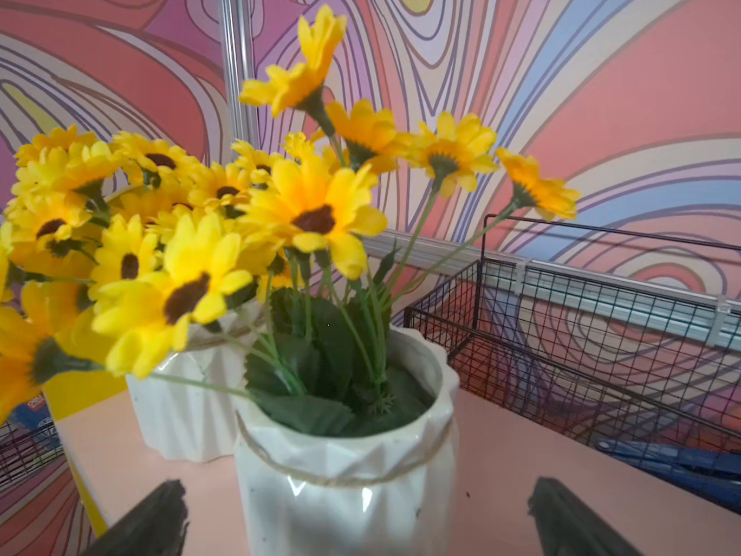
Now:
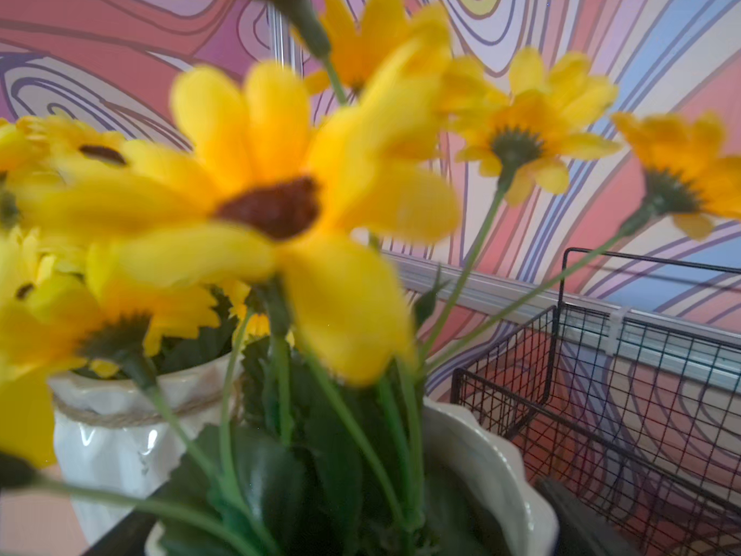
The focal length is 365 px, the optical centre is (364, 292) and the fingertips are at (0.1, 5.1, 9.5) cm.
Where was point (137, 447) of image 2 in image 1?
[198, 364]
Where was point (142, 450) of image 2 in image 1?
[202, 365]
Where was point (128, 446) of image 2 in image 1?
[191, 364]
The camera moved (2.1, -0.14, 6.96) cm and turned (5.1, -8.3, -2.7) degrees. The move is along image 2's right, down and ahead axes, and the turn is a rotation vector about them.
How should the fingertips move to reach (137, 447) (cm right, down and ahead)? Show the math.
Same point in image 1: (198, 364)
Lens distortion: small
Without the rotation = (198, 364) rotated by (-5.1, 8.3, 2.7) degrees = (252, 387)
Shift in x = 252 - 137 = 115 px
Pixels from centre = 252 - 364 = -112 px
Depth = (focal length * move right - pixels from centre * move ahead) / shift = (365 * 2.1 - (-112) * 6.96) / 115 = (766.5 - (-779.52)) / 115 = 1546.02 / 115 = 13.4 cm
Right of the camera ~ -8.3 cm
Down from the camera ~ 5.4 cm
Offset = (right, down, depth) - fingertips = (-8.3, 5.4, 13.4) - (0.1, 5.1, 9.5) = (-8.4, 0.3, 3.9) cm
Is that point where the fingertips would close? no
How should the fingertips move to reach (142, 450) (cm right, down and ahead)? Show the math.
Same point in image 1: (202, 365)
Lens distortion: small
Without the rotation = (202, 365) rotated by (-5.1, 8.3, 2.7) degrees = (255, 388)
Shift in x = 255 - 142 = 113 px
Pixels from centre = 255 - 364 = -109 px
Depth = (focal length * move right - pixels from centre * move ahead) / shift = (365 * 2.1 - (-109) * 6.96) / 113 = (766.5 - (-758.64)) / 113 = 1525.14 / 113 = 13.5 cm
Right of the camera ~ -8.2 cm
Down from the camera ~ 5.5 cm
Offset = (right, down, depth) - fingertips = (-8.2, 5.5, 13.5) - (0.1, 5.1, 9.5) = (-8.3, 0.4, 4.0) cm
Is that point where the fingertips would close? no
